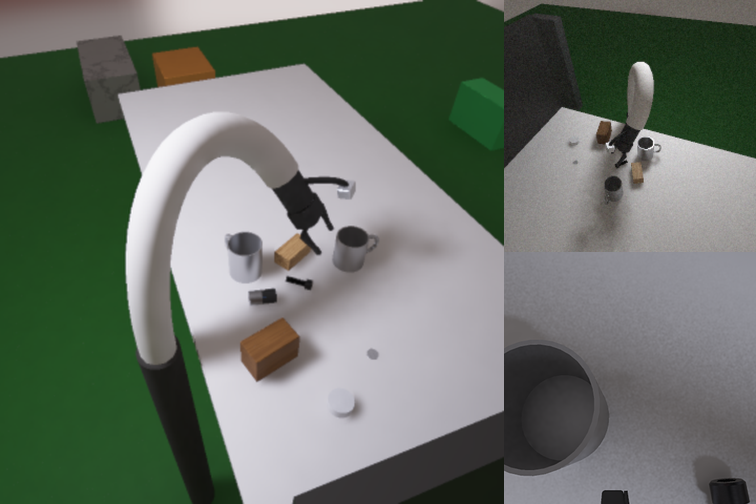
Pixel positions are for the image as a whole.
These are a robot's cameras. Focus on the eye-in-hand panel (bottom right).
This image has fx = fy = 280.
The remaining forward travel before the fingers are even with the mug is 13.6 cm.
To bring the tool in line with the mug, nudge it left.
